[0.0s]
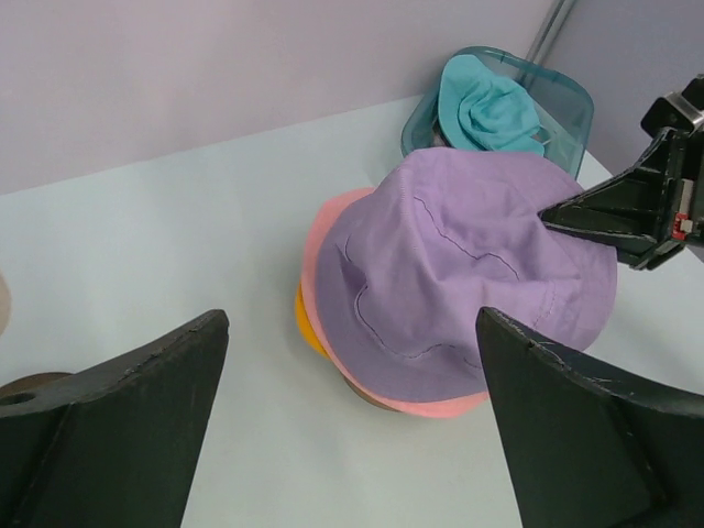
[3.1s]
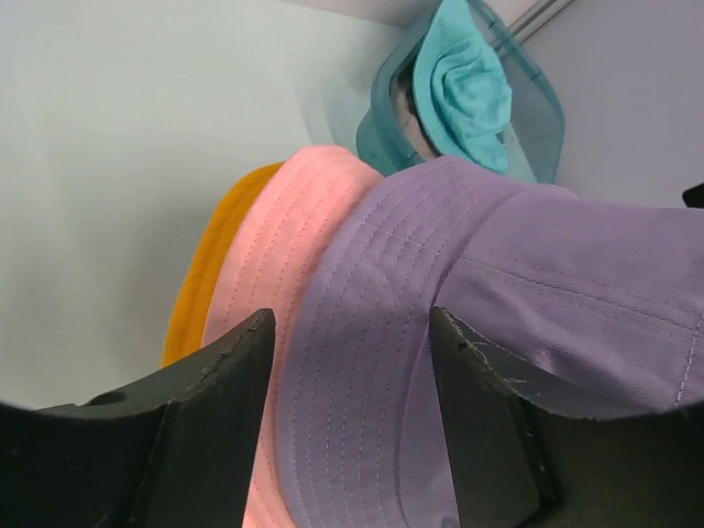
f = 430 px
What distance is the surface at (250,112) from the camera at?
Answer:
40.6 cm
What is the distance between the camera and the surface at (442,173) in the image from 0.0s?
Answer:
32.6 cm
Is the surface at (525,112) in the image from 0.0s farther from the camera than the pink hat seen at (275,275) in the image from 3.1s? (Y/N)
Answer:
Y
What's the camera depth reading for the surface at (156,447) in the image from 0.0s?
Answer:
9.6 cm
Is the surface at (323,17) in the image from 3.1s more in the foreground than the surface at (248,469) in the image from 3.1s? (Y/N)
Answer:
N
